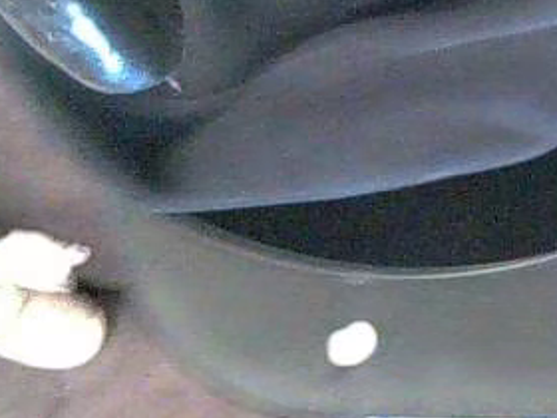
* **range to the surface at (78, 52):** 86 mm
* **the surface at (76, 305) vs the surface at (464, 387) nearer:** the surface at (464, 387)
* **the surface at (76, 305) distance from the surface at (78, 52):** 635 mm
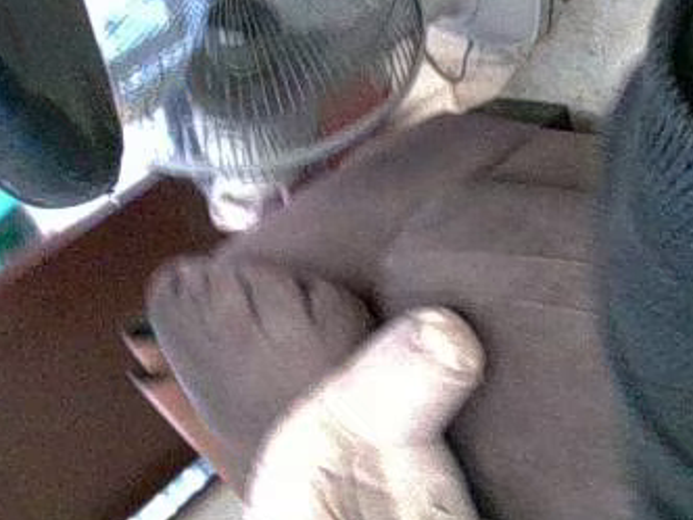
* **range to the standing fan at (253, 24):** 672 mm
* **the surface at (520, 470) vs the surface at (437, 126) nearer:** the surface at (520, 470)
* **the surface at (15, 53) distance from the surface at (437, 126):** 816 mm
